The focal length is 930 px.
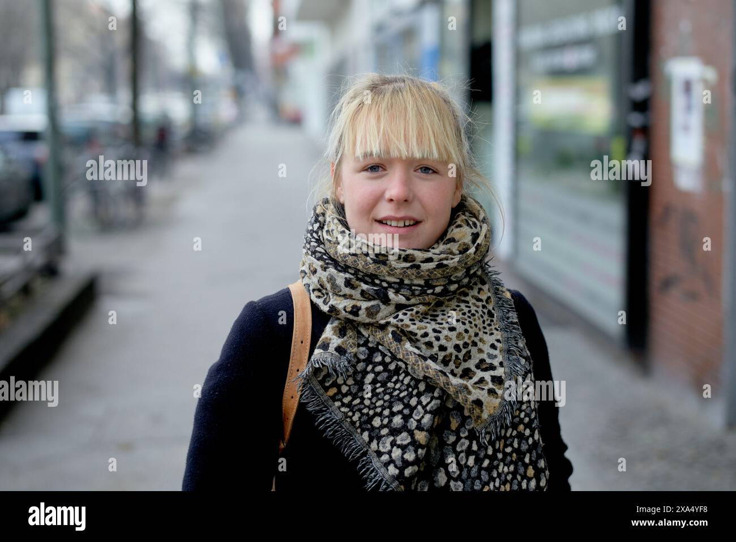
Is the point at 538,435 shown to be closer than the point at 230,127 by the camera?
Yes

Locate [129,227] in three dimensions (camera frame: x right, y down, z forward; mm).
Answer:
(-3822, -704, 14977)

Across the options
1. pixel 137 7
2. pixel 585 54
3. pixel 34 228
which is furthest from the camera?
pixel 137 7

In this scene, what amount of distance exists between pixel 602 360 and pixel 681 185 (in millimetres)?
1567

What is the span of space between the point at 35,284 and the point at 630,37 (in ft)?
18.6

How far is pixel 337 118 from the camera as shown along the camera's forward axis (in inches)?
81.0

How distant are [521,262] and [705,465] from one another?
541 centimetres

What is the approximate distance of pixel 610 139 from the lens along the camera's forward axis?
7094 mm

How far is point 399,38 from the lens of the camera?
682 inches

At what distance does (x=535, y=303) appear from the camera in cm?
877

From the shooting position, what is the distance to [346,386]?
1.87 meters

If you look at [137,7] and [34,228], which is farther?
[137,7]

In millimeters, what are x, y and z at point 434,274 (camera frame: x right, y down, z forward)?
(134, 7, 1884)

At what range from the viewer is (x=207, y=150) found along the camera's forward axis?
35875 mm

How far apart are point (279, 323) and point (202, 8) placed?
36.4 m

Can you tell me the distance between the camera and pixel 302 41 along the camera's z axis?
2078 inches

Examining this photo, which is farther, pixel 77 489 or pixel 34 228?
pixel 34 228

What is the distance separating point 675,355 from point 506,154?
540 cm

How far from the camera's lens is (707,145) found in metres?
5.47

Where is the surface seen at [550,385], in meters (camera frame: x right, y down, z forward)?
(0.43, 0.27, 2.19)

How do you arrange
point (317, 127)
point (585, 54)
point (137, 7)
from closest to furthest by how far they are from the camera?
point (585, 54), point (137, 7), point (317, 127)

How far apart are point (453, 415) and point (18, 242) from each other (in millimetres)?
8163

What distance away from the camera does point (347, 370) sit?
1841mm
